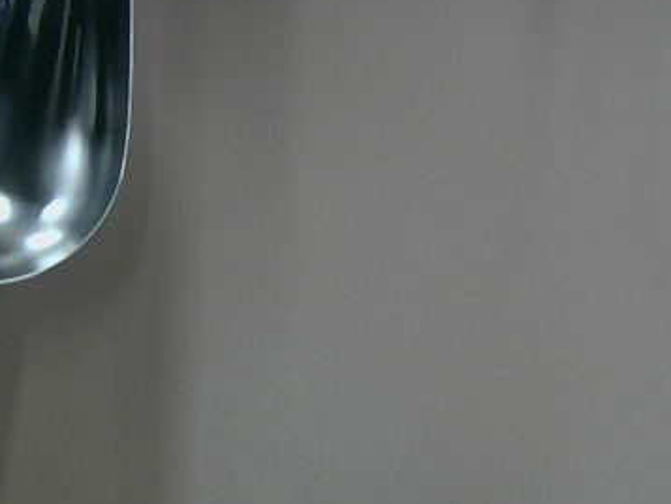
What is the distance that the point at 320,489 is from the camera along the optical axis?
1.255 ft

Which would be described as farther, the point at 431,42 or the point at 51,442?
the point at 51,442

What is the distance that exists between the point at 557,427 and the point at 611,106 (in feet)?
0.460

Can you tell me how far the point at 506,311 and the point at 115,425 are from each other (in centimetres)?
17.2

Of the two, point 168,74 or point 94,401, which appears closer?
point 168,74

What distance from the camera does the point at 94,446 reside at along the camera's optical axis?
1.248ft

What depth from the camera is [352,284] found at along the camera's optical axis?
0.364 meters

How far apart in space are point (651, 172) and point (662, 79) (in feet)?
0.124

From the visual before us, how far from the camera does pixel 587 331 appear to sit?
1.201 feet

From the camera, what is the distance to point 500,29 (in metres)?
0.341

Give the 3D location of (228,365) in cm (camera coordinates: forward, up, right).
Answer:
(37.2, -4.8, -4.5)

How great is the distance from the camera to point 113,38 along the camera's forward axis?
1.080 feet

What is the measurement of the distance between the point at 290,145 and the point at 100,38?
81 mm

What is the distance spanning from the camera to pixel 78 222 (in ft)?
1.078

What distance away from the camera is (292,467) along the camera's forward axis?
381 mm

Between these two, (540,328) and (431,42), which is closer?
(431,42)

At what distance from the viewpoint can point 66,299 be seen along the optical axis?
0.368 m

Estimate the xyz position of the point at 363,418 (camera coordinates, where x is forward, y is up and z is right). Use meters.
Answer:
(0.376, -0.071, 0.012)

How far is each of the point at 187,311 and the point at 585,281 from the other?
0.168m

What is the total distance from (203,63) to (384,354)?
14.1 centimetres

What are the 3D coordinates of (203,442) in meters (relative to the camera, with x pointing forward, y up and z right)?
(0.379, -0.081, -0.056)
